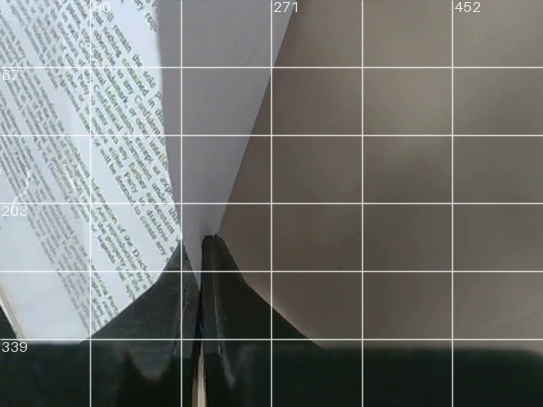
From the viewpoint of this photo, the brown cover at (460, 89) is 115 millimeters away.
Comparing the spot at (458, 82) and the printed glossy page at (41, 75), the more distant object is the printed glossy page at (41, 75).
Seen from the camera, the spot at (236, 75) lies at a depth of 142 millimeters.
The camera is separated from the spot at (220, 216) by 159 millimeters.
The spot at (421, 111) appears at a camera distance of 121 millimeters.
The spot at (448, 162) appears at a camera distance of 120 millimeters.
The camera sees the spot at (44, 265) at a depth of 226 millimeters.
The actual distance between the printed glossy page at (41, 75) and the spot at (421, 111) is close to 143 millimeters.
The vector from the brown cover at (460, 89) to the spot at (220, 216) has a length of 74 millimeters.
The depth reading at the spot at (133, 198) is 181 millimeters.
